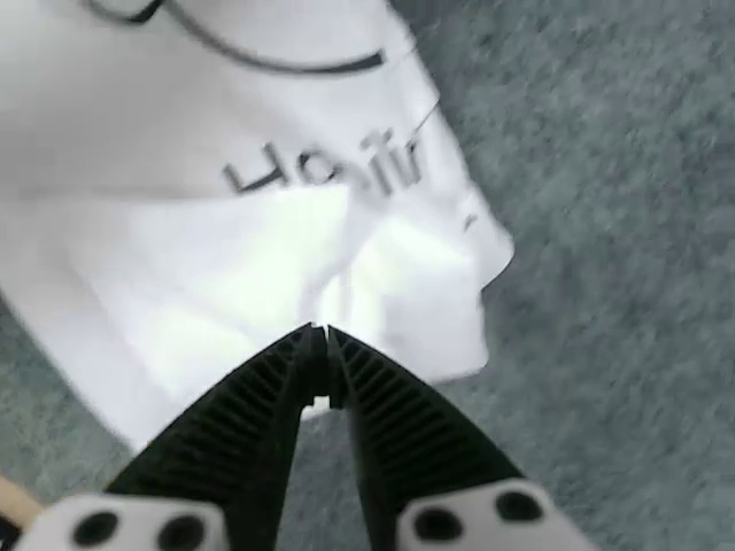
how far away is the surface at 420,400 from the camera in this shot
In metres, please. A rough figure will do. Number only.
0.10
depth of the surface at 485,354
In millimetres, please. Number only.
211
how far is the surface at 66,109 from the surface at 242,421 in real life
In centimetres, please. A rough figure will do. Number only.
13
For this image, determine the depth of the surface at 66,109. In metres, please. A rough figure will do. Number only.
0.17
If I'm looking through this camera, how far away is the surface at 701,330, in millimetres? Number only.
212
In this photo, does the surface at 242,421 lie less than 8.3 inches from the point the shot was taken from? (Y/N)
Y
